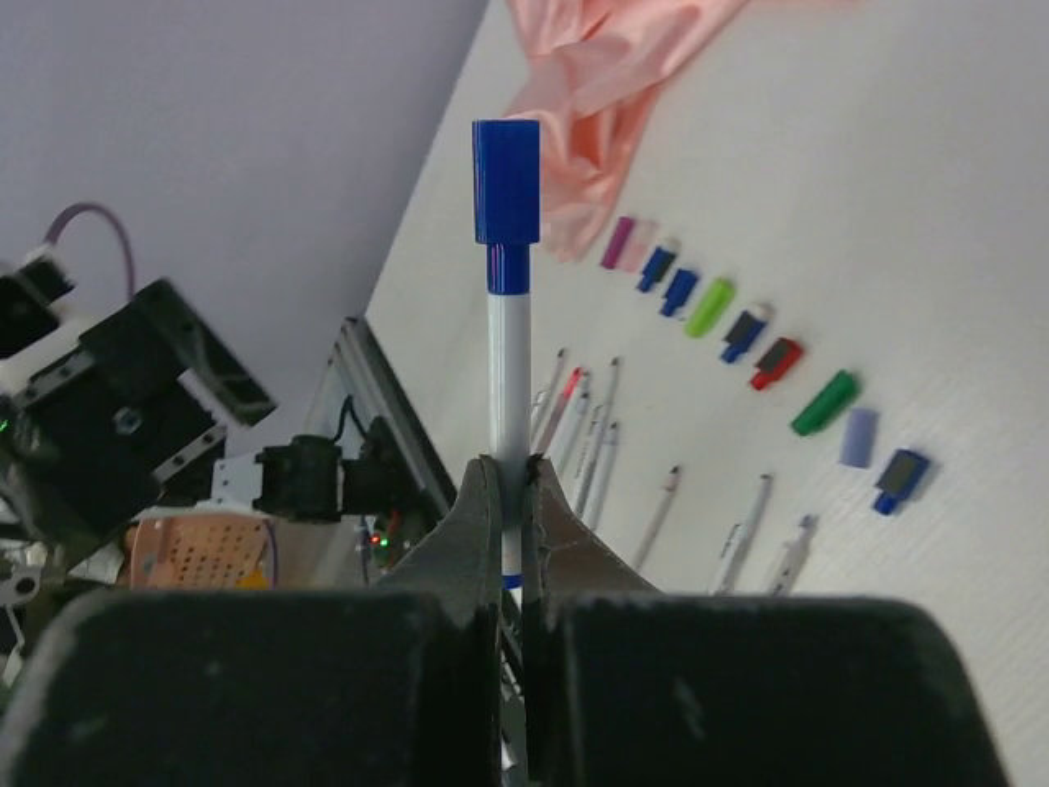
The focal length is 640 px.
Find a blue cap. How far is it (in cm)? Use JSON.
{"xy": [685, 279], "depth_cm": 43.2}
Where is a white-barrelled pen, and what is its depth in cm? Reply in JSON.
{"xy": [676, 471], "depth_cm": 42.5}
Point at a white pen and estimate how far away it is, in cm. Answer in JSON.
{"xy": [733, 553], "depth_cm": 37.8}
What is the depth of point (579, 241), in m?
0.52
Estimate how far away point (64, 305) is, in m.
0.37
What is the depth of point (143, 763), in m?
0.03
